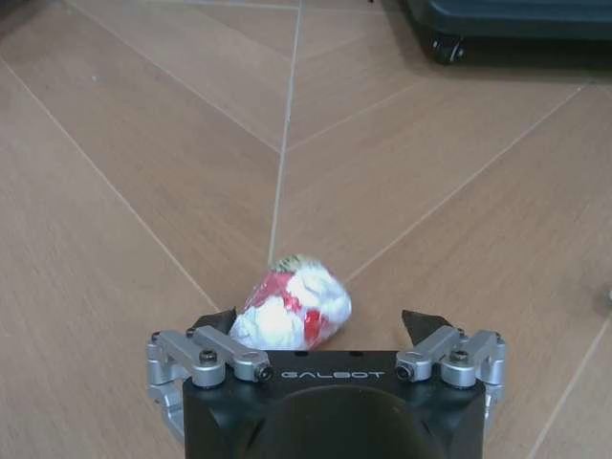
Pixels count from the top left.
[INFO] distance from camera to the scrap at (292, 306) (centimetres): 19.5
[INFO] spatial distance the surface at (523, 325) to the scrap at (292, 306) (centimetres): 16.7
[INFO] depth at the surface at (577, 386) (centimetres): 22.6
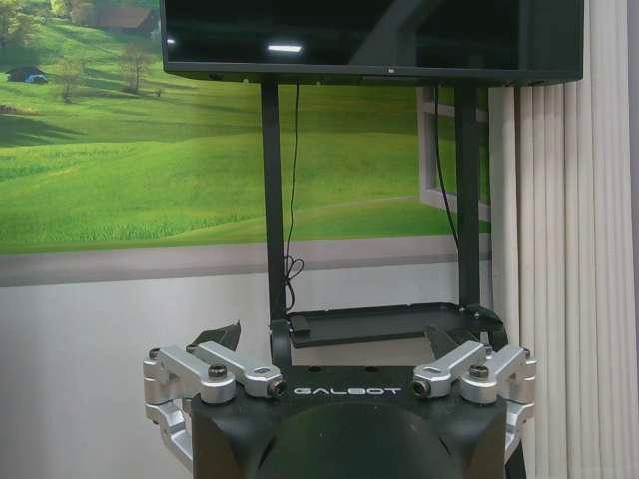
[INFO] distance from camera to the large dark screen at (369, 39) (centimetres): 84.5
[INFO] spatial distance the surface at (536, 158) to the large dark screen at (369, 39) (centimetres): 54.2
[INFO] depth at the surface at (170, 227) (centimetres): 105.7
